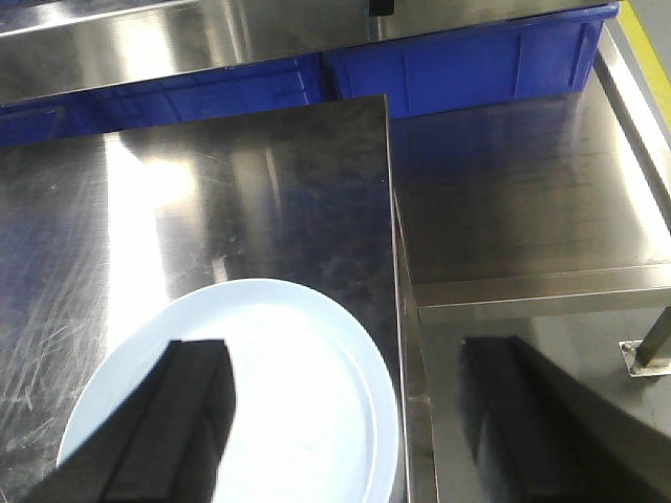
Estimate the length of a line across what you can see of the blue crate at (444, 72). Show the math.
True span ≈ 45.3 cm
Edge pixels: (337, 91), (596, 46)
Apparent span = sqrt((596 - 337)^2 + (91 - 46)^2) = 263 px
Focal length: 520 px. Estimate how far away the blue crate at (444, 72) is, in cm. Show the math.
Distance from the camera = focal length * true span / apparent span = 520 * 45.3 / 263 = 89.6 cm
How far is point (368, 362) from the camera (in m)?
0.284
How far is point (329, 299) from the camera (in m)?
0.329
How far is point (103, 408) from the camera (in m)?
0.298
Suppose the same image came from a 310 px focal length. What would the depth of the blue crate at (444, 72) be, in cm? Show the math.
Distance from the camera = focal length * true span / apparent span = 310 * 45.3 / 263 = 53.4 cm
